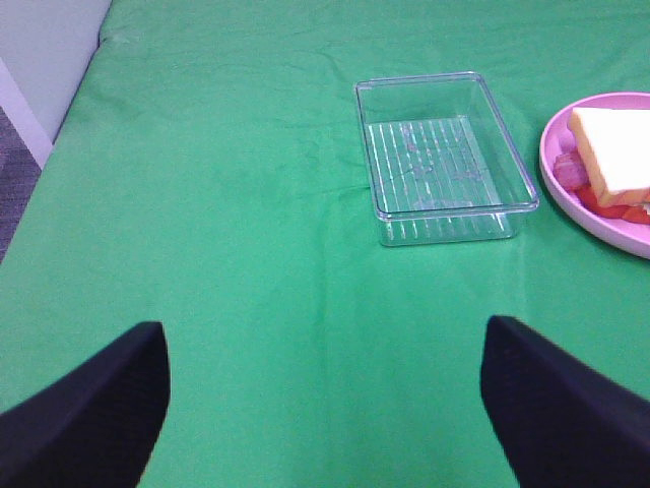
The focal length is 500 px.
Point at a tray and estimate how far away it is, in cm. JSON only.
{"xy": [443, 155], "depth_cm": 52.0}
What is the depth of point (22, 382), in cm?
37.4
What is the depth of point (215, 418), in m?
0.35
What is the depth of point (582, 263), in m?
0.43
